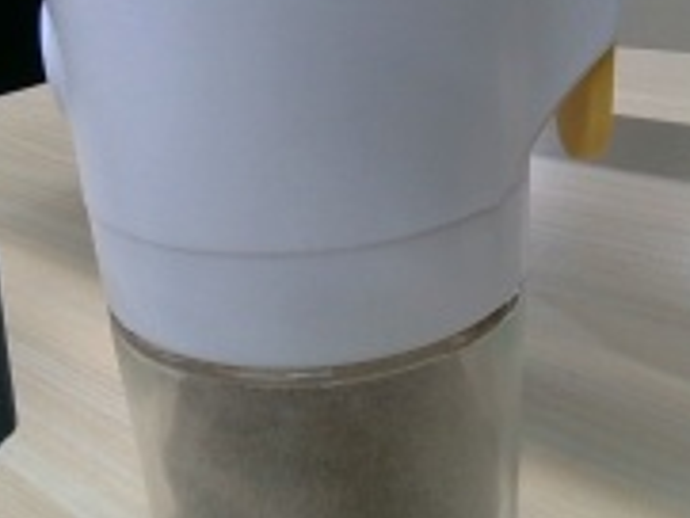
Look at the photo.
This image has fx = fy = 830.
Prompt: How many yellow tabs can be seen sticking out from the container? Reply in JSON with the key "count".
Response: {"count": 1}

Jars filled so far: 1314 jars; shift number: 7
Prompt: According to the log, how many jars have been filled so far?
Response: 1314 jars

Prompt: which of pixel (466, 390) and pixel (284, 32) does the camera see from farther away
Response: Pixel (466, 390), it's more distant.

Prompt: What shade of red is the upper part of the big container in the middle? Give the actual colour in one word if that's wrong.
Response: White

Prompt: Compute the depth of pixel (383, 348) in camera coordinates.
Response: Maybe 11.7 cm.

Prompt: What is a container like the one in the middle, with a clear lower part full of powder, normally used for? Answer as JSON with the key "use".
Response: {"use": "storing and dispensing powder such as seasoning"}

